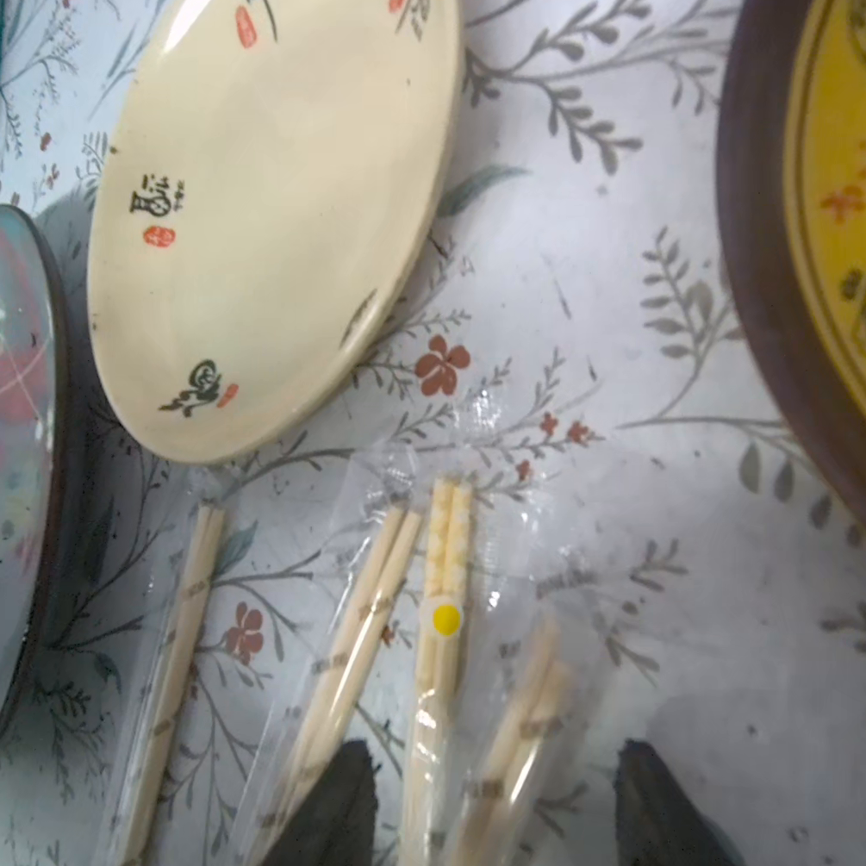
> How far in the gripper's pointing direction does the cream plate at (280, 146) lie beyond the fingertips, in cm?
12.9 cm
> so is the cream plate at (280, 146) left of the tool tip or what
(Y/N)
Y
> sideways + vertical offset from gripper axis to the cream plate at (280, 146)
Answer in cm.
left: 6.6 cm, then up: 8.7 cm
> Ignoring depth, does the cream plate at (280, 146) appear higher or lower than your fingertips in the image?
higher
